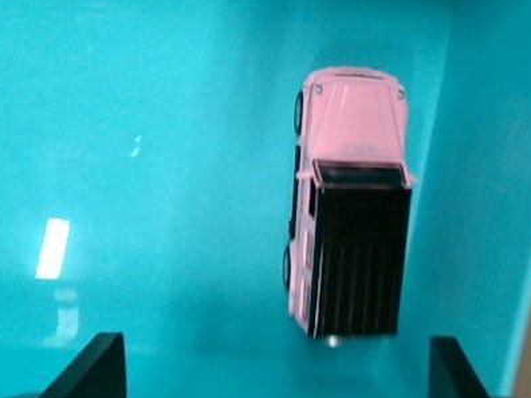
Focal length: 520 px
Measure how far the jeep at <347, 204> sits above or below the gripper's centerline in the wrist view. Roughly is fine. The up/down offset of the jeep at <347, 204> from the tool axis, in the gripper's frame, is 3 centimetres up.
Quick check: fingertips to the jeep at <347, 204>, along the approach axis, how far? Roughly is fine. Counting only the direction the gripper points, the jeep at <347, 204> is ahead of the jaw tips by 8 centimetres.
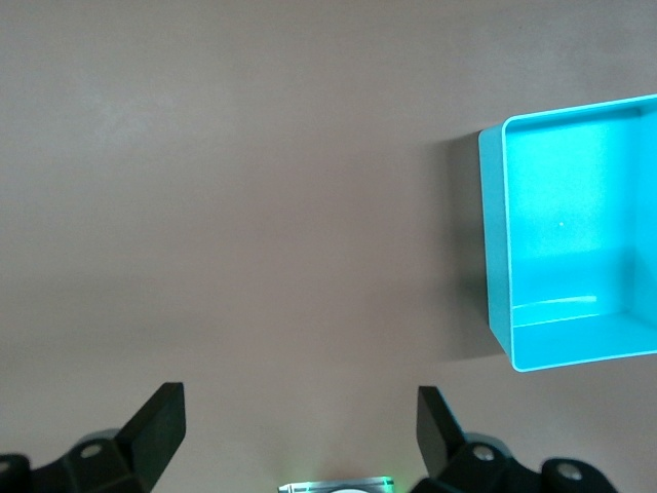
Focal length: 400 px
Measure how far the turquoise bin at <493, 236> sits above or below the gripper's centerline in the wrist view. Roughly is fine. The up/down offset of the turquoise bin at <493, 236> from the tool axis, in the gripper's frame, is 3 centimetres up.
Quick check: fingertips to the turquoise bin at <493, 236>, along the approach axis, how far? Roughly is fine. Counting only the direction the gripper points, the turquoise bin at <493, 236> is ahead of the jaw tips by 38 centimetres.
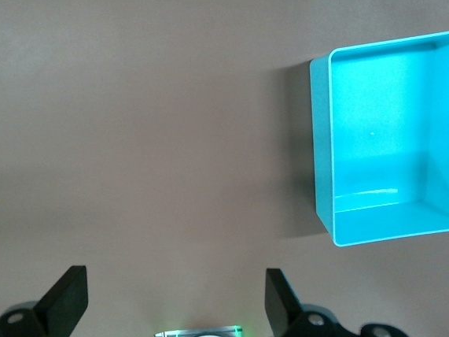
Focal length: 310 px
Quick check: fingertips to the bin at <323, 169>, along the approach axis, how far? Roughly is fine. Counting only the direction the gripper points, the bin at <323, 169> is ahead of the jaw tips by 37 centimetres.
